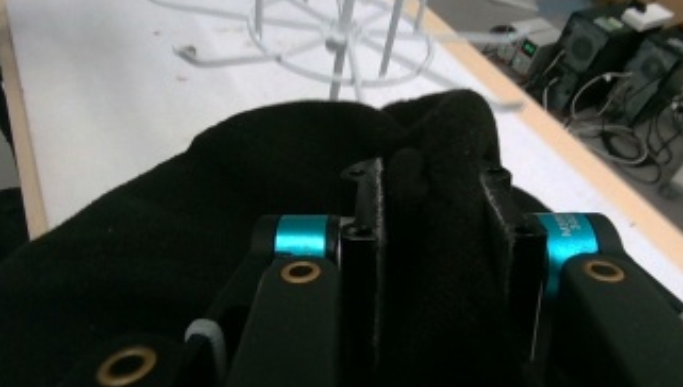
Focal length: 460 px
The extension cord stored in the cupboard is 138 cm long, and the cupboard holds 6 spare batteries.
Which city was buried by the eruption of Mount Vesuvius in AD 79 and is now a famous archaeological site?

The Roman city of Pompeii was buried by that eruption.

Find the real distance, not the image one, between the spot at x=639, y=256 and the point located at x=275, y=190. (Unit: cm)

Approximately 41.9 cm.

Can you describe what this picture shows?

A black gripper with shiny blue parts is at a piece of soft black fabric on a table, with a pale wire rack behind it and electronic equipment and cables off to the side.

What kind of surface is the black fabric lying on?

A white tabletop with wooden edging

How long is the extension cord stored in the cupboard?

138 cm

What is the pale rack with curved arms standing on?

It is standing on the white table.

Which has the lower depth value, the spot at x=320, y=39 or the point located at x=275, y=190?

The point located at x=275, y=190.

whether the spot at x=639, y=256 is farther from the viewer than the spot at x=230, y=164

Yep.

